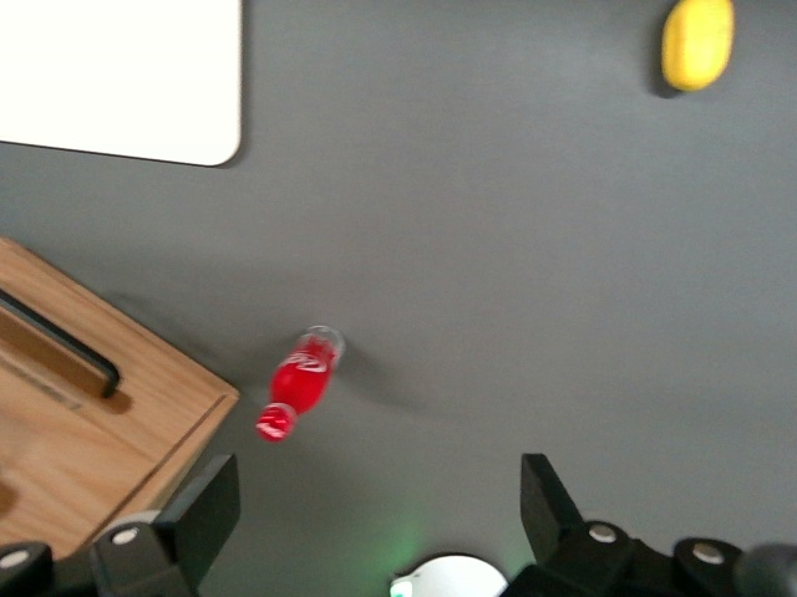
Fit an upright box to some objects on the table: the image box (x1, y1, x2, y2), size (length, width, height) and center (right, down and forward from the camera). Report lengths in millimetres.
red coca-cola bottle: [255, 326, 345, 442], [51, 38, 185], [-94, 75, 494] mm

